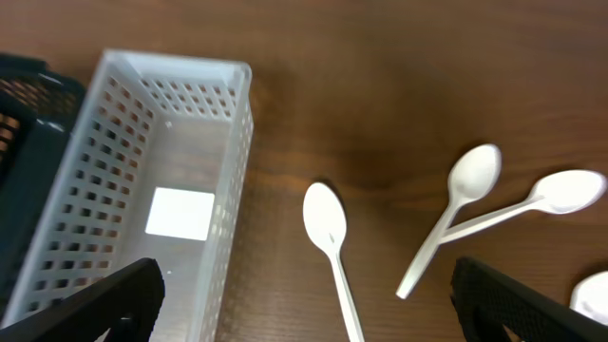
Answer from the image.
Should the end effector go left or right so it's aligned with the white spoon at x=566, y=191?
right
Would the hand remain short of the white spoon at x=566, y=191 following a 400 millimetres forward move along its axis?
no
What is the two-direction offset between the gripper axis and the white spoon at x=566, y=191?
right: 24.9 centimetres / down: 6.7 centimetres
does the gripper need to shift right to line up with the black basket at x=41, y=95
no
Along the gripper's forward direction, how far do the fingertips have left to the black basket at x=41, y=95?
20.2 centimetres
